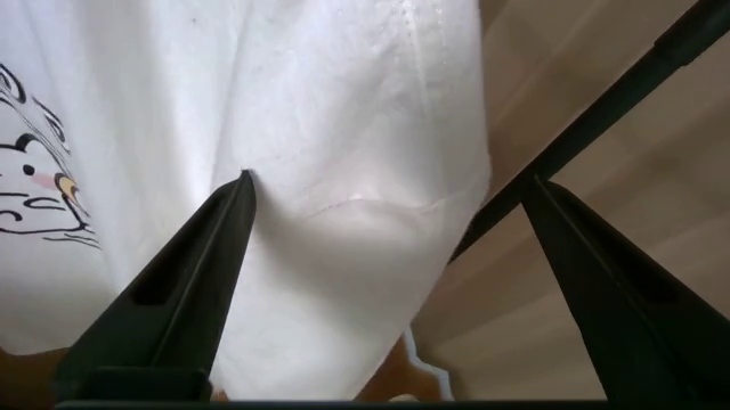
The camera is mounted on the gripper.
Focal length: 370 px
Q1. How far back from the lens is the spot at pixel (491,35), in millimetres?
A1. The depth is 628 mm.

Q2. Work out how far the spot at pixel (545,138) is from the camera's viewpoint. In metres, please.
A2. It's about 0.648 m away.

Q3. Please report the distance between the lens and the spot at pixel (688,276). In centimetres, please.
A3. Depth: 58.1 cm.

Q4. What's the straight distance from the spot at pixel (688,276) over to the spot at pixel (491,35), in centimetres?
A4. I get 50.4 cm.

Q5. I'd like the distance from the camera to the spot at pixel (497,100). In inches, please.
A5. 27.0 in from the camera.

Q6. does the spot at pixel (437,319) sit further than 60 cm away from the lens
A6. yes

